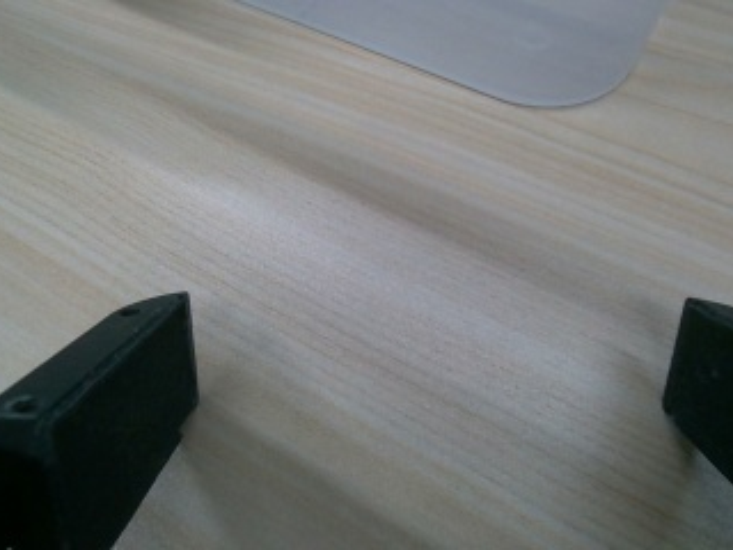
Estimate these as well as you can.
**Question:** Give the depth of the desk at <353, 255> relative to the camera. Reply in plain English.
**Answer:** The desk at <353, 255> sits 4.4 inches from the camera.

**Question:** How much distance separates the camera from the spot at <663, 486>? Reply in plain English.
**Answer:** From the lens, the spot at <663, 486> is about 3.5 inches away.

**Question:** Is the spot at <562, 310> nearer than 2 inches to the camera or not? Answer yes or no.
**Answer:** No

**Question:** If I'm looking through this camera, how far away is the spot at <298, 216>? Reply in plain English.
**Answer:** Relative to the camera, the spot at <298, 216> sits at a depth of 4.6 inches.

**Question:** Not the pixel distance, the real one: how far is the spot at <681, 271> from the desk at <353, 255>? Reply in plain English.
**Answer:** Measured in 3D, the distance from the spot at <681, 271> to the desk at <353, 255> is 2.9 inches.

**Question:** Report the depth value at the spot at <85, 191>. Reply in plain English.
**Answer:** Along the camera's viewing axis, the spot at <85, 191> is 4.8 inches out.

